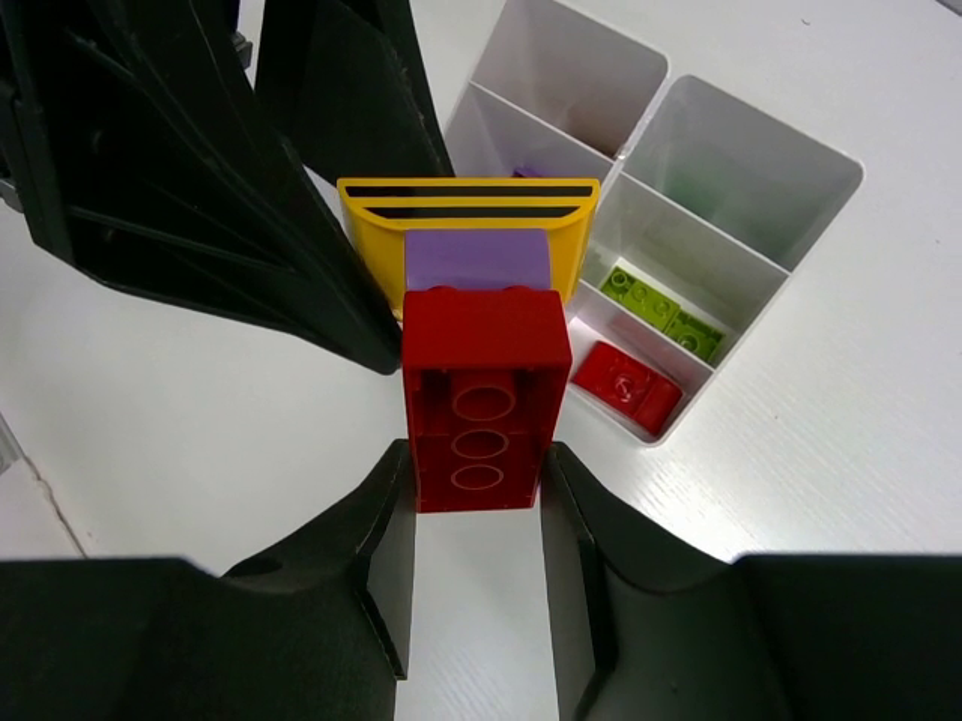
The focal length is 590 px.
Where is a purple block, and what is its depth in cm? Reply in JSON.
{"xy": [459, 259], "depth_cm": 12.6}
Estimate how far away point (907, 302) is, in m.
0.353
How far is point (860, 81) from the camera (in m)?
0.382
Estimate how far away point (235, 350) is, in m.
0.436
